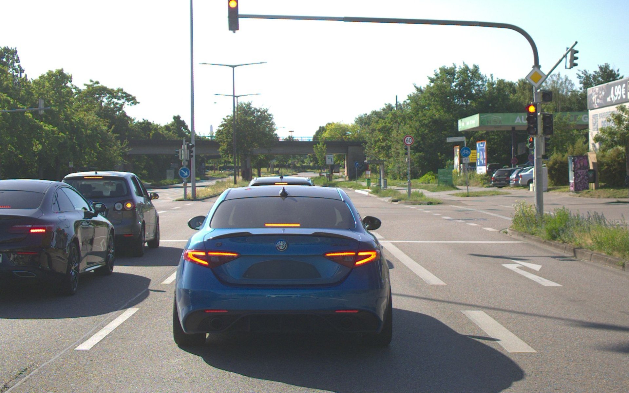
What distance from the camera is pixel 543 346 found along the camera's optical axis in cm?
1022

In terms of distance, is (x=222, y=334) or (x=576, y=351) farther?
(x=576, y=351)

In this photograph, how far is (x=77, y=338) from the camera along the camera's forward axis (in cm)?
1043

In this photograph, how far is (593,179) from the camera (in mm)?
59982

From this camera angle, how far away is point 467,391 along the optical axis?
316 inches

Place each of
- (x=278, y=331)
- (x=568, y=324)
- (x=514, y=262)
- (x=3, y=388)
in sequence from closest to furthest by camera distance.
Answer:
(x=3, y=388), (x=278, y=331), (x=568, y=324), (x=514, y=262)

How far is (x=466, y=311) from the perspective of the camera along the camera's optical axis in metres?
12.6

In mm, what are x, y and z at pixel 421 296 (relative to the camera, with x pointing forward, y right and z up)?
(14266, 1384, -1312)

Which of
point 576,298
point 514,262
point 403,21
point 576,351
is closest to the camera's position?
point 576,351

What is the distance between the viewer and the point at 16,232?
42.7 feet

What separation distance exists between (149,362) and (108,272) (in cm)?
780

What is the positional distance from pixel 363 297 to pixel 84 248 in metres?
6.24

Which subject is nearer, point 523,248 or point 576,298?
point 576,298

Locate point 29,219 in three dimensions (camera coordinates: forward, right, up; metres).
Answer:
(13.24, -3.33, -0.32)

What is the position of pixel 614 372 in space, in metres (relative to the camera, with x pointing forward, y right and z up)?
(8.93, 2.40, -1.42)

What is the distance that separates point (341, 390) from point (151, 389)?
1373 mm

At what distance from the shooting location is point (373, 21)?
29097 mm

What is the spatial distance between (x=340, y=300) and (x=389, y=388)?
988 mm

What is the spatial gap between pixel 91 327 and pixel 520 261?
1070 centimetres

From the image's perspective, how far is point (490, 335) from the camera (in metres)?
10.9

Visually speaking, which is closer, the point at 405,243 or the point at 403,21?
the point at 405,243

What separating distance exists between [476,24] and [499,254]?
9093 mm

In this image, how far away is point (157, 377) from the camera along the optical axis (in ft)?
28.1
